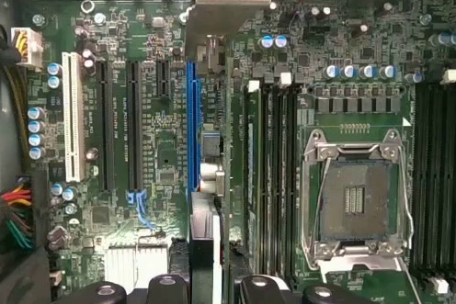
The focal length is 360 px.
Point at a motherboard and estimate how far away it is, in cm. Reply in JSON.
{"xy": [158, 147], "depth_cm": 25.6}
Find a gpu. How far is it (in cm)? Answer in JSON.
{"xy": [206, 279], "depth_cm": 12.8}
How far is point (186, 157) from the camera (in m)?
0.257
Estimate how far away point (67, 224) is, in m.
0.258
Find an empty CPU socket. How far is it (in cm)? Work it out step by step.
Location: (353, 202)
Edges: (354, 142), (356, 261)
Size in the image = sqrt((356 - 354)**2 + (261 - 142)**2) = 119 px
Real size ~ 8.5 cm
Depth = focal length * real size / size in the image = 360 * 8.5 / 119 = 25.7 cm
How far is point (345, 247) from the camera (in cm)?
26.0
